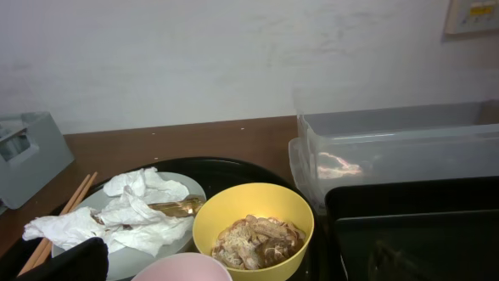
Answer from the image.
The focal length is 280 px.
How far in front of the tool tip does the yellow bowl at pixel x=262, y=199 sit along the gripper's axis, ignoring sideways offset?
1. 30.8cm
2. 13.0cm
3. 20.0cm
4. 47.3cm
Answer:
3
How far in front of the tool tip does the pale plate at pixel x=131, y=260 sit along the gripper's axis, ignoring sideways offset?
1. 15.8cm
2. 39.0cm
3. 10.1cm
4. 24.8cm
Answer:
1
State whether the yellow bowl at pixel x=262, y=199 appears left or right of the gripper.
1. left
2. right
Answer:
2
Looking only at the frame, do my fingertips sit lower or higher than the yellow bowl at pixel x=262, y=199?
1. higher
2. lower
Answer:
2
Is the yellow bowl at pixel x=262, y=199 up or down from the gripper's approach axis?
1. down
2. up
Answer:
1
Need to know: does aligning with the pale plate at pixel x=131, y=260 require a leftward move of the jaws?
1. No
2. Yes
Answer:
2
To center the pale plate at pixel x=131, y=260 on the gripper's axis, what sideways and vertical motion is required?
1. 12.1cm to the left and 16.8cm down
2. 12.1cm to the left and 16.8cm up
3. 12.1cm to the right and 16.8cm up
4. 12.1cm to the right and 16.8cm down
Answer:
1
